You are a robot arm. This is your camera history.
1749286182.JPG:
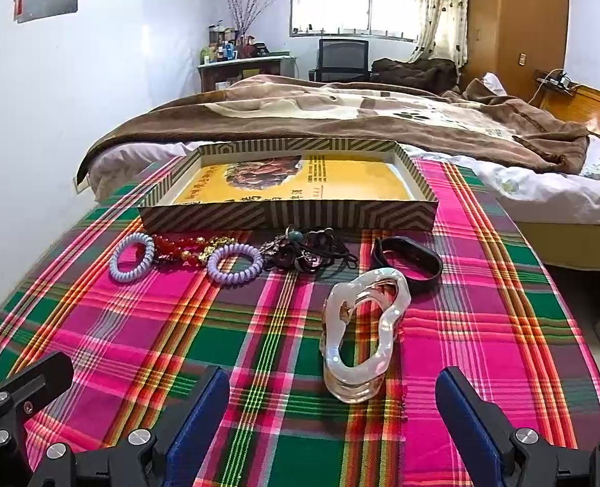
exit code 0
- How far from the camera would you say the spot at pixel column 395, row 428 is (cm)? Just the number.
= 15.1
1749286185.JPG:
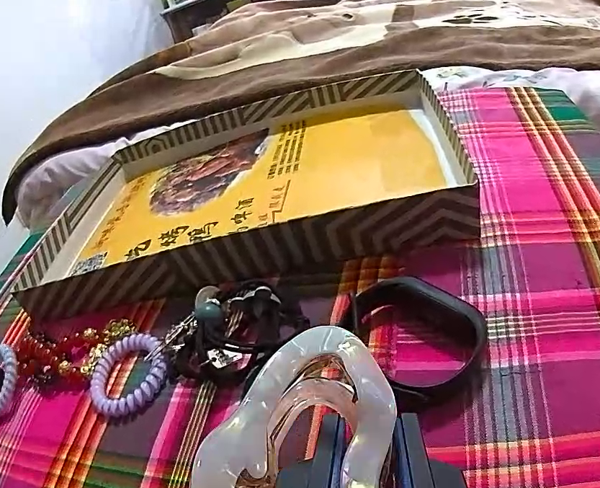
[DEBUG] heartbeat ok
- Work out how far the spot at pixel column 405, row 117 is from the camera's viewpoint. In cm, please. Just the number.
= 38.1
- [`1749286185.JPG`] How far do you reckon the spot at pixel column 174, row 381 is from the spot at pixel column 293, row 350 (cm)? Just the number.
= 11.6
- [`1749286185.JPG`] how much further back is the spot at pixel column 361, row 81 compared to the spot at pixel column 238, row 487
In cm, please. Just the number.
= 30.8
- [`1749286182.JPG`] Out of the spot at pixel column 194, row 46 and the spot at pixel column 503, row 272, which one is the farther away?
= spot at pixel column 194, row 46
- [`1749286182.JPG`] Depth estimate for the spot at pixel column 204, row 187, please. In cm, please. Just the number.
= 43.3
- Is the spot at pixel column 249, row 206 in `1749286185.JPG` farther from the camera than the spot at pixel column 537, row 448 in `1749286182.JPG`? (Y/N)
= Y
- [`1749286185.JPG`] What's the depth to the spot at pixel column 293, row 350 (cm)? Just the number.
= 12.3
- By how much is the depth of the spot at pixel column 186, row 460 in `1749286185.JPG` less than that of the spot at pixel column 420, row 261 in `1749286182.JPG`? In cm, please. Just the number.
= 9.7
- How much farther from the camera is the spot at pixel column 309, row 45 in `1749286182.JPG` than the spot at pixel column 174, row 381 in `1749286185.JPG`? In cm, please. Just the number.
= 229.3
